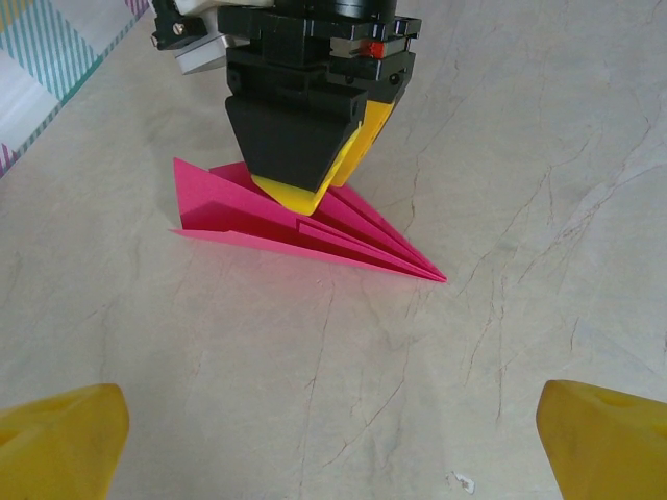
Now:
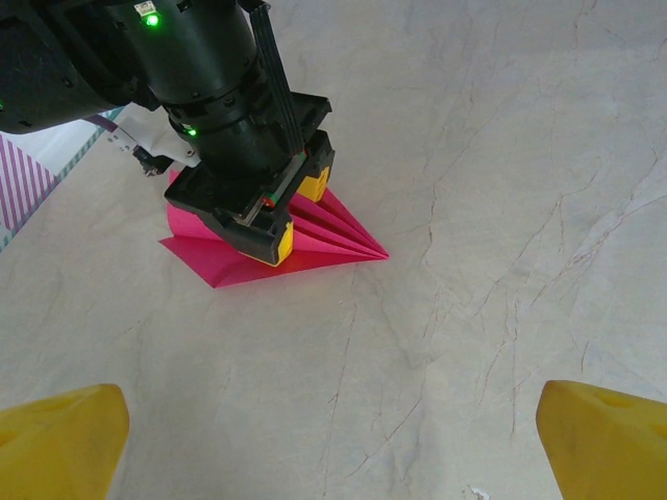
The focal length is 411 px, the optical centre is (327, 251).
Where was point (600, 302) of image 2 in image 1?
[591, 277]
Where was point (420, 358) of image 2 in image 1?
[402, 339]
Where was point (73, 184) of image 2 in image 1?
[33, 161]
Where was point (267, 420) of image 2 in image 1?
[240, 407]
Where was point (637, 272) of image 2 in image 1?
[628, 245]
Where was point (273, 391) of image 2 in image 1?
[247, 376]
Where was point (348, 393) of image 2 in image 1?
[326, 377]
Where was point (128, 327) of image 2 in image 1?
[93, 311]
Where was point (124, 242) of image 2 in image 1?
[88, 221]
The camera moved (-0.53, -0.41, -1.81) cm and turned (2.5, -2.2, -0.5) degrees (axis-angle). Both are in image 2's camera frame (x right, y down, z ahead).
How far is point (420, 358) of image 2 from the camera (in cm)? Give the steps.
In image 1: (402, 339)
Lens distortion: small
With the camera's turn undone = (402, 339) rotated by (-2.5, 2.2, 0.5) degrees = (418, 359)
Disparity in x = 418 - 420 = -2 px, too small to triangulate
Estimated depth ≈ 24.7 cm
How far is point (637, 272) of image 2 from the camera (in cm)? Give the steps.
In image 1: (628, 245)
Lens distortion: small
With the camera's turn undone = (628, 245) rotated by (-2.5, 2.2, 0.5) degrees = (653, 266)
Disparity in x = 653 - 637 = 16 px
Pixels from centre = 653 - 327 = 326 px
Depth = (focal length × move right - pixels from centre × move ahead) / disparity = (411 × (-0.53) - 326 × (-1.81)) / 16 = (-217.83 - (-590.06)) / 16 = 372.23 / 16 = 23.3 cm
